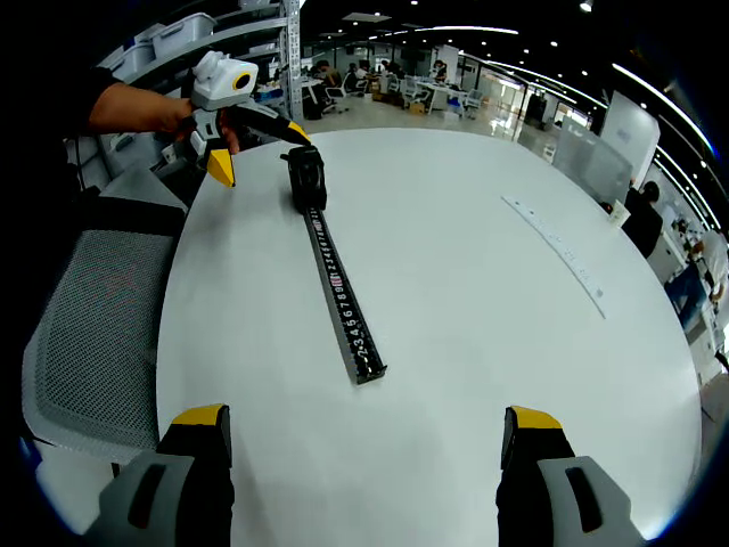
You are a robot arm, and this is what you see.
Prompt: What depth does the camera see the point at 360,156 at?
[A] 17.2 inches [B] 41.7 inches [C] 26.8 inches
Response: A

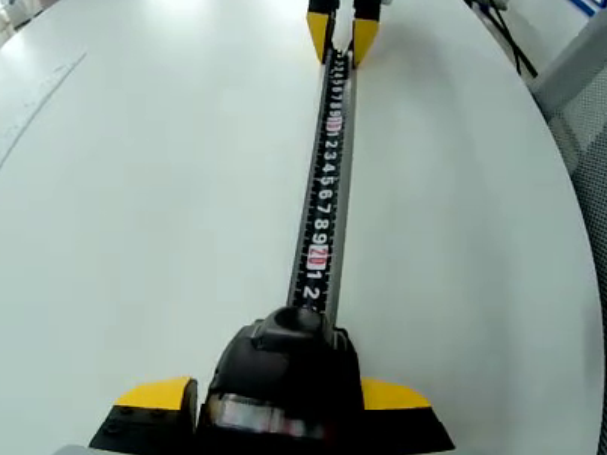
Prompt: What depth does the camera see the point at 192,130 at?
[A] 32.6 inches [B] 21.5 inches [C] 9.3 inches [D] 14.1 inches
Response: C

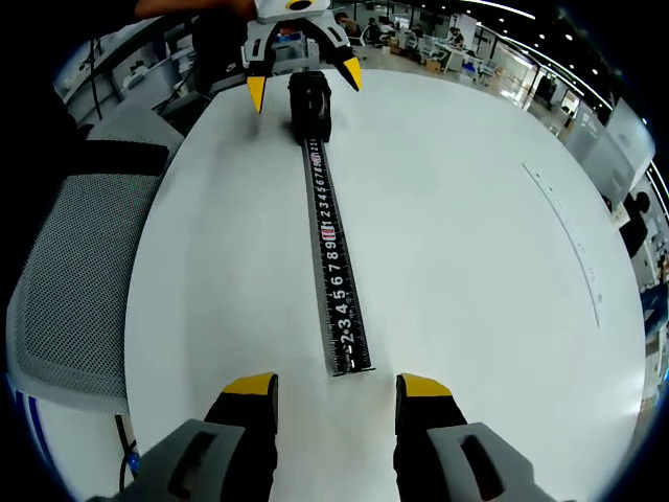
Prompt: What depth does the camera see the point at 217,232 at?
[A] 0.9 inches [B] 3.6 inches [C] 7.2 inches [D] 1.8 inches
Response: C

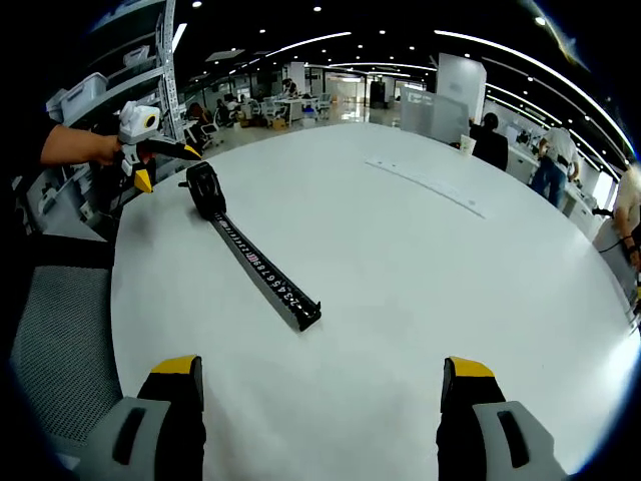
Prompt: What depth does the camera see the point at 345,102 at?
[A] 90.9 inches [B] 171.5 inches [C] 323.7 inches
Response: B

